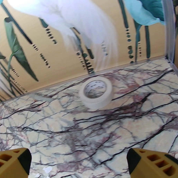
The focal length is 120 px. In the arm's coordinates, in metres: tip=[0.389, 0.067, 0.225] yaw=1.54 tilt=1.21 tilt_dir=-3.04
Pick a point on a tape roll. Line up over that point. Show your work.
Tape roll: at (96, 95)
Spot straight below the gripper: (112, 162)
Gap right in the picture: about -0.026 m
Gap up in the picture: about 0.225 m
Picture right, in the arm's axes = (cos(yaw), sin(yaw)) = (cos(1.54), sin(1.54)) = (0.031, 1.000)
Picture up, in the arm's axes = (-sin(yaw), cos(yaw)) = (-1.000, 0.031)
Move = gap right * picture right + gap up * picture up = -0.026 * (0.031, 1.000) + 0.225 * (-1.000, 0.031) = (-0.226, -0.019) m
New position = tip + move = (0.389, 0.067) + (-0.226, -0.019) = (0.163, 0.048) m
Distance to move = sqrt((-0.226)^2 + (-0.019)^2) = 0.227 m
Lined up before moving (within 0.02 m)? 0.227 >= 0.02, so no
